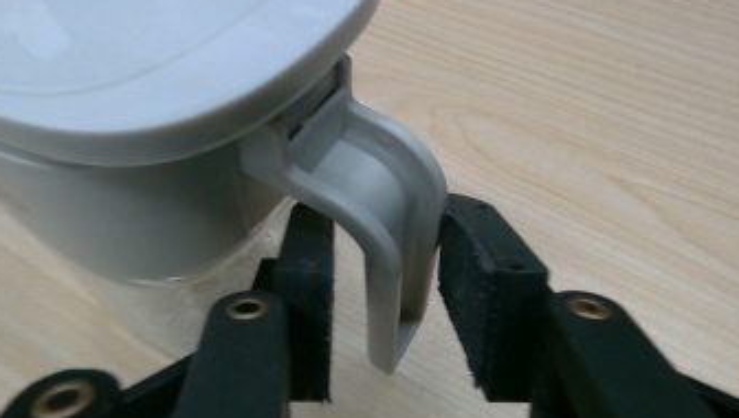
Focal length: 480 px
So how far away from us is pixel (36, 353) in this picture?
A: 5.9 in
B: 4.1 in
=> A
In this image, is pixel (608, 254) over 10 in away from the camera?
A: Yes
B: No
=> B
How far into the scene is pixel (583, 29), counting from the camera?
A: 10.6 in
B: 6.1 in
=> A
Is the camera closer to pixel (568, 144) than to pixel (56, 295)?
A: No
B: Yes
=> A
depth of pixel (601, 104)
A: 27.3 in
B: 15.9 in
C: 9.2 in
=> C
Say the depth of pixel (597, 141).
A: 5.7 in
B: 8.7 in
=> B
Pixel (36, 353) is how far from pixel (56, 295) (inches)?
=> 0.8 in.
